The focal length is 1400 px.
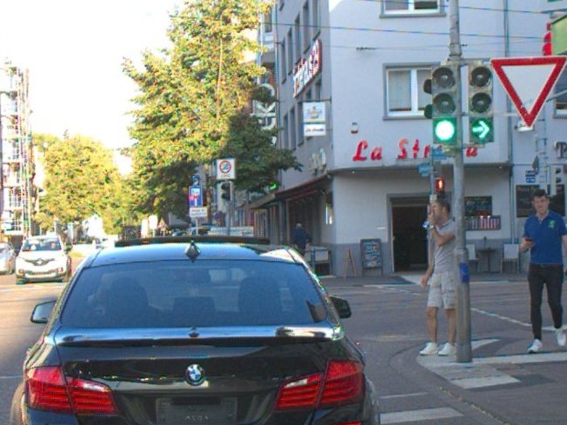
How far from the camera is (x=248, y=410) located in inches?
244

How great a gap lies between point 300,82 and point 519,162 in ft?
38.6

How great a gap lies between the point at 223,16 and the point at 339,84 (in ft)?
19.4

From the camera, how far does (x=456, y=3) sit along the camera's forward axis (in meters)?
45.0

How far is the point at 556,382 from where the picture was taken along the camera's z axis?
12.9m

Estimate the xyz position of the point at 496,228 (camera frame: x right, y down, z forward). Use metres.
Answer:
(6.74, 0.48, 44.92)

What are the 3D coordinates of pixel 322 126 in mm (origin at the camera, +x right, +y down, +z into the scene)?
(1218, -2603, 44802)

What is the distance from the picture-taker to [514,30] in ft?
149

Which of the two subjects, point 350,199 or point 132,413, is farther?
point 350,199

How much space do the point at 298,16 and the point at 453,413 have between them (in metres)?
43.3

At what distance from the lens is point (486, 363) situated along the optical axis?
589 inches

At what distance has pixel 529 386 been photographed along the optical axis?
42.0ft

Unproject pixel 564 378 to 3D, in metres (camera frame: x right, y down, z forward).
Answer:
(2.63, 1.48, 13.26)

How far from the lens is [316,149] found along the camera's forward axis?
49825 millimetres

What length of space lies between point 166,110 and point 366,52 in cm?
729

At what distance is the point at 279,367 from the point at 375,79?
39.0 meters

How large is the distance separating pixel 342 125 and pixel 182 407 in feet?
127

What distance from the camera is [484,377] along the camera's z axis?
13715 millimetres

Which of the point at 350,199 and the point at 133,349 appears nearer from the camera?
the point at 133,349

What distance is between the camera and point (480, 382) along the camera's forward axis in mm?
13323
